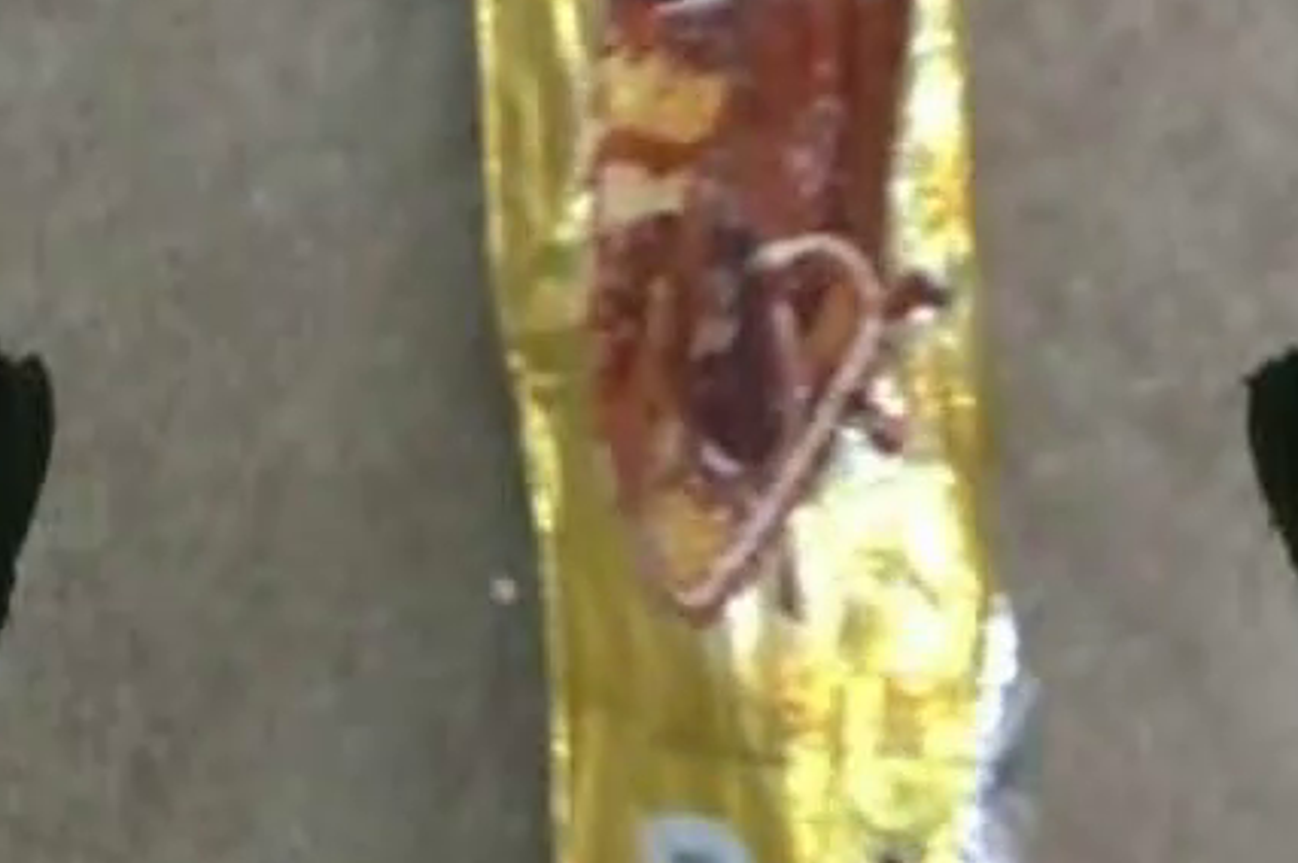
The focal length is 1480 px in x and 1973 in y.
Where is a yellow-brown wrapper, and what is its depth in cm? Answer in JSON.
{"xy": [740, 232], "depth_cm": 19.5}
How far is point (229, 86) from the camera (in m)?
0.196
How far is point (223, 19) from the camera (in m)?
0.197
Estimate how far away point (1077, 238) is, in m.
0.217
